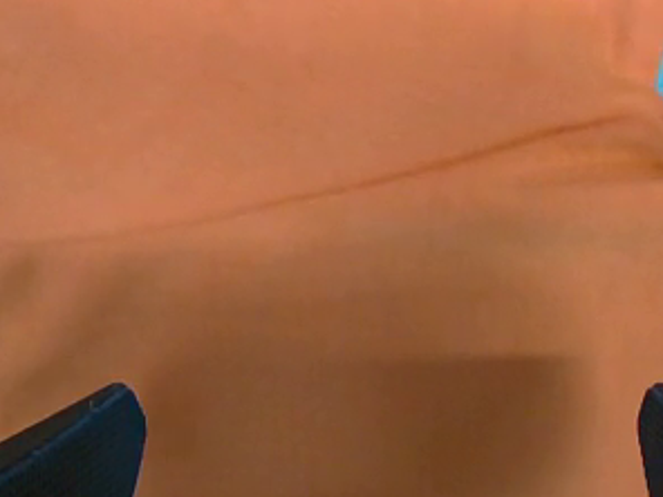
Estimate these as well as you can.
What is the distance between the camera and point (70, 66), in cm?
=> About 15.5 cm from the camera.
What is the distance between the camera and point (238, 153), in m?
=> The depth is 0.157 m.
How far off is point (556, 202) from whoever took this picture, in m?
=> Point (556, 202) sits about 0.160 m away.
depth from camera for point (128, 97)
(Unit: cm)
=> Depth: 15.6 cm.
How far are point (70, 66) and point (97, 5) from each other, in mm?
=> Close to 11 mm.
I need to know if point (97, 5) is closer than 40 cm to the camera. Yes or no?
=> Yes
